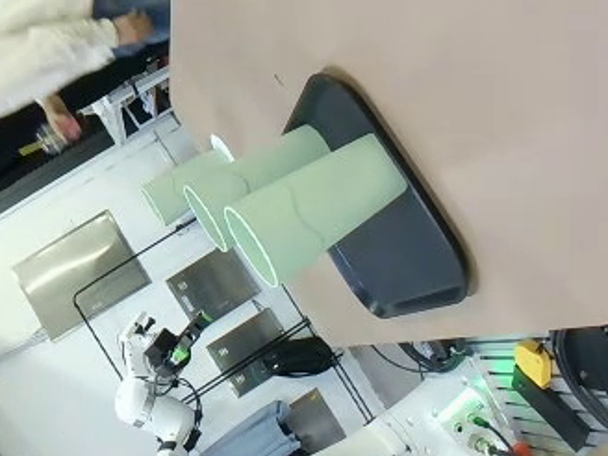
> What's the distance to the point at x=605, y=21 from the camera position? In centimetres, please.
32.5 centimetres
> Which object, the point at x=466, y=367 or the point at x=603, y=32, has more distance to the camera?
The point at x=466, y=367
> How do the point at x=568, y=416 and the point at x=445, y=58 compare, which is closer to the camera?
The point at x=445, y=58
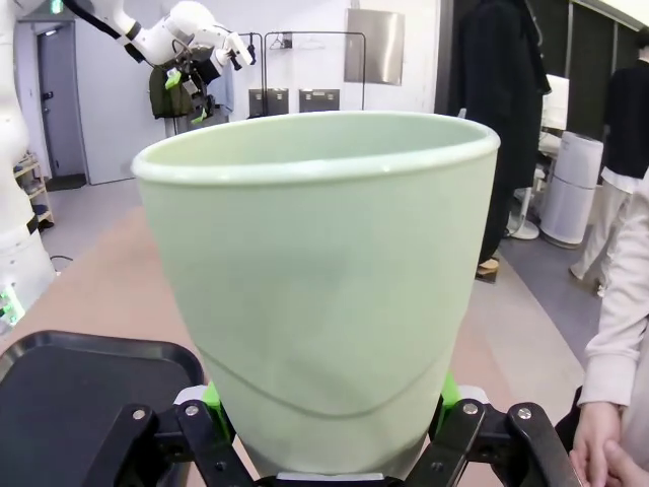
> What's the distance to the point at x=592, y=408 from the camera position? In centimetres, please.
29.1 centimetres
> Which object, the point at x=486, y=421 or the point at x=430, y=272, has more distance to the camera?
The point at x=486, y=421
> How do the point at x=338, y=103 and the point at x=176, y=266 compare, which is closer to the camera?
The point at x=176, y=266
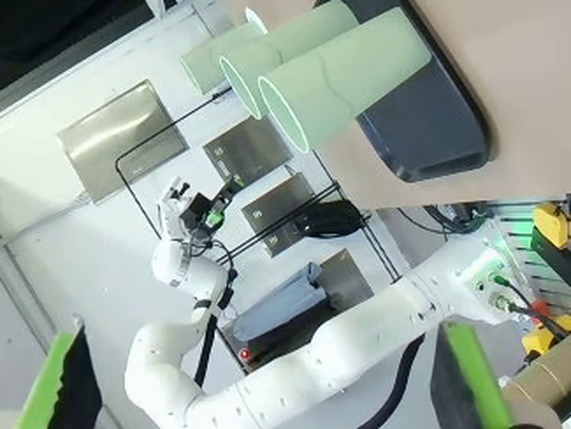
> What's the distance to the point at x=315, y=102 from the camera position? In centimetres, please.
56.2 centimetres
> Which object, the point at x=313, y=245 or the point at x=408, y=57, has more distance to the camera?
The point at x=313, y=245
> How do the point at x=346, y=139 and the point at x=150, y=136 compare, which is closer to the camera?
The point at x=346, y=139
